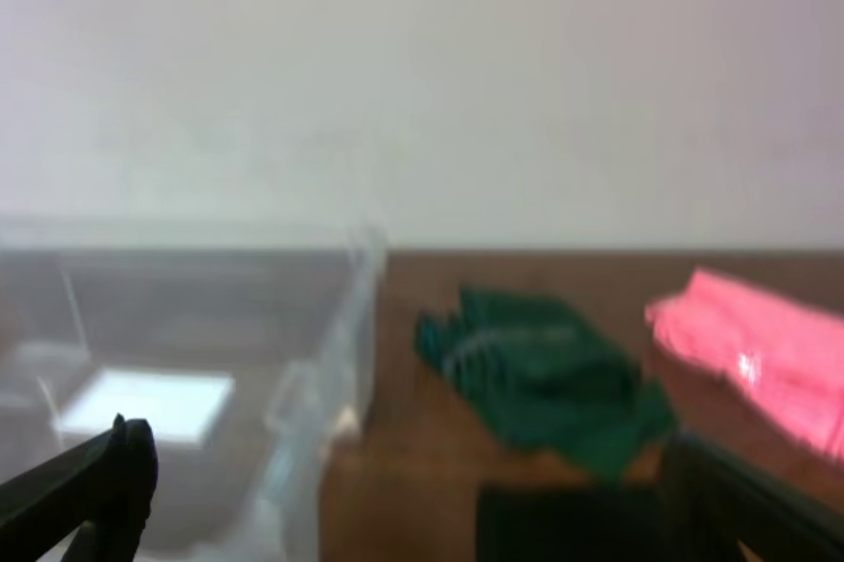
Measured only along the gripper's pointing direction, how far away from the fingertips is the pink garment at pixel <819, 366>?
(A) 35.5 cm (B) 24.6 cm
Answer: B
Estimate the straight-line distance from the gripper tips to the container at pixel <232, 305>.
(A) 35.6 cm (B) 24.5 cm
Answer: A
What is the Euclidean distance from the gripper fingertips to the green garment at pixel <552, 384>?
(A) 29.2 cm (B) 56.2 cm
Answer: A
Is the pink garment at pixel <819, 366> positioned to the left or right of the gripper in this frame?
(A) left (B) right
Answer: B
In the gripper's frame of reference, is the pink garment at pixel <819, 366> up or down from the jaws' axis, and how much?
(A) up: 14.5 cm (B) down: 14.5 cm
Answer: B
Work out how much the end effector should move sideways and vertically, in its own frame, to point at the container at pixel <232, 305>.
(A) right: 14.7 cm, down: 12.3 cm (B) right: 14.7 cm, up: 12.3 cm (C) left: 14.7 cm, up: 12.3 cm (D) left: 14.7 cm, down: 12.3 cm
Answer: D
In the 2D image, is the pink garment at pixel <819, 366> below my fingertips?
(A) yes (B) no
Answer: B
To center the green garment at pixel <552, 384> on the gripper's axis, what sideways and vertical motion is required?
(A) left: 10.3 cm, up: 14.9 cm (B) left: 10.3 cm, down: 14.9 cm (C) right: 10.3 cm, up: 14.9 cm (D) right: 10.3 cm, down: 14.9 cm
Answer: D
